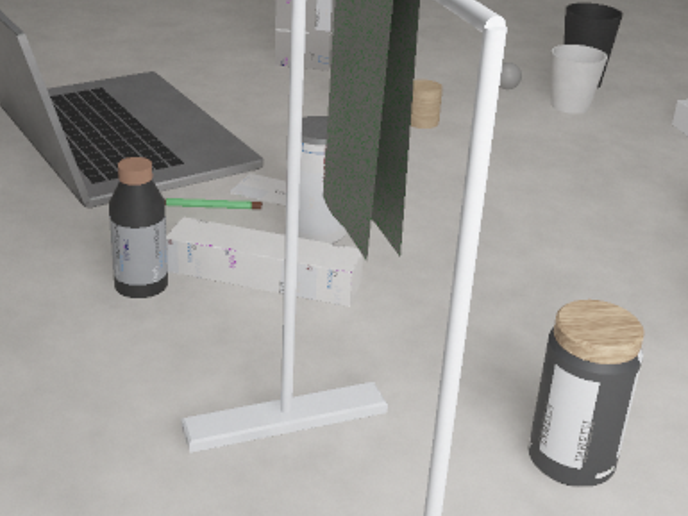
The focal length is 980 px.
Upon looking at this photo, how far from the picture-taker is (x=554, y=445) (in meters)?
0.72

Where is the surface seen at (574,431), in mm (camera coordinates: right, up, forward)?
(163, -122, 705)

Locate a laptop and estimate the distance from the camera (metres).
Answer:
[95,113], 1.242 metres

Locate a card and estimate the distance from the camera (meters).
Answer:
(261, 188), 1.115 meters

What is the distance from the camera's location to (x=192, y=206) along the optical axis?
106.8cm

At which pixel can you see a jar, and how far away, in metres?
[585, 391], 0.686 metres

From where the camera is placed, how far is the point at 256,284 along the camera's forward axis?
0.94 meters

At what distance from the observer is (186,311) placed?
90.2 centimetres

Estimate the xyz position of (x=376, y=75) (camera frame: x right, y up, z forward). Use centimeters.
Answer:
(1.6, 9.0, 48.0)

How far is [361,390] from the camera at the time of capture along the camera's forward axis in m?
0.80

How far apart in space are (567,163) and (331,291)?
44.2 centimetres

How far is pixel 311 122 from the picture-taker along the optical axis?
0.98 metres

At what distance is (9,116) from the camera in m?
1.24

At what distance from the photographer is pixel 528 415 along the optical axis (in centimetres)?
80.4
